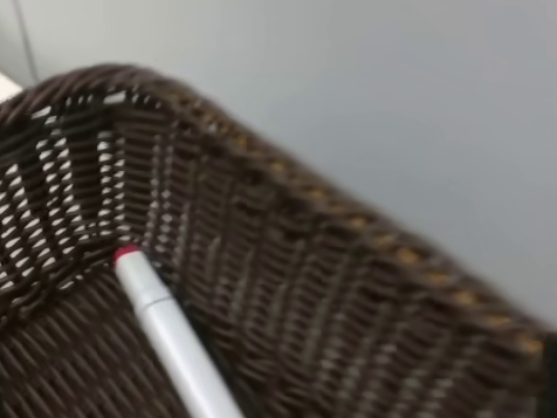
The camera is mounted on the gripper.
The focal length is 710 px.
further back: the spot at (0, 82) or the spot at (446, 123) = the spot at (0, 82)
further back: the spot at (494, 110) or the spot at (245, 13) = the spot at (245, 13)
sensor-to-spot at (321, 6) distance = 364 mm
depth of the spot at (502, 193) = 351 mm
the spot at (430, 97) depth (from camera) = 351 mm
